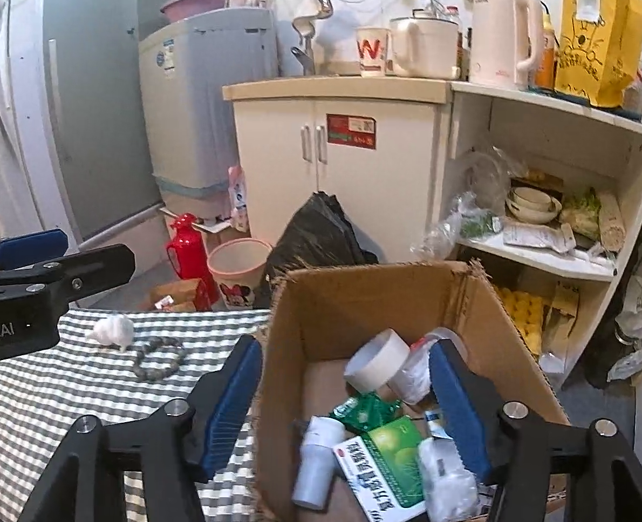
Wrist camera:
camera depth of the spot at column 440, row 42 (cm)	59.4
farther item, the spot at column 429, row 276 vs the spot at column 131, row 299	spot at column 131, row 299
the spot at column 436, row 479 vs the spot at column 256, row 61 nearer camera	spot at column 436, row 479
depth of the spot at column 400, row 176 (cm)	75.2
